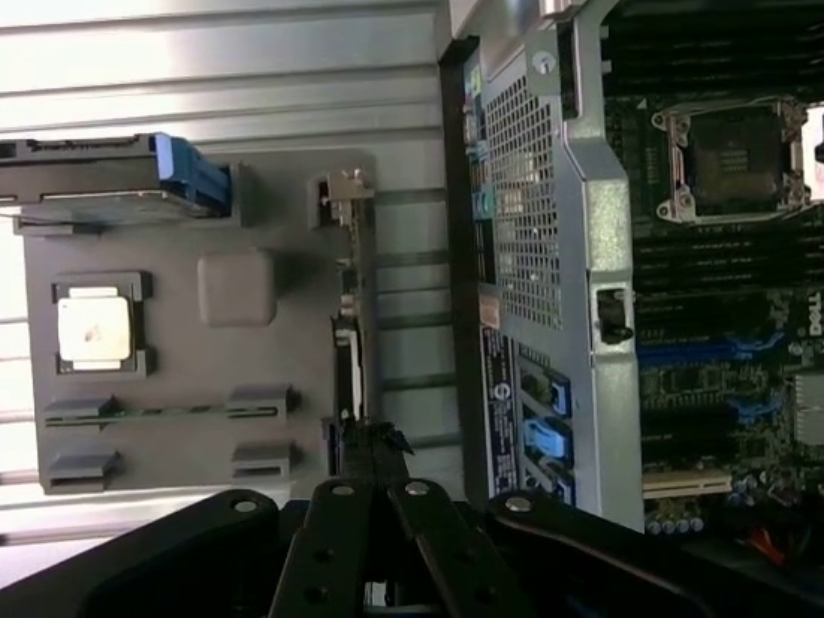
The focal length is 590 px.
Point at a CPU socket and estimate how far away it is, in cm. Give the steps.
Location: (736, 153)
Opposite edges: (671, 165), (801, 158)
Span in the image = sqrt((801 - 671)**2 + (165 - 158)**2) = 130 px
Physical span ~ 8.0 cm
Depth = focal length * physical span / span in the image = 590 * 8.0 / 130 = 36.3 cm
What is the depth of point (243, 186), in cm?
33.5
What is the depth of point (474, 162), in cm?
34.7
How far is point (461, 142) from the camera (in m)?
0.355
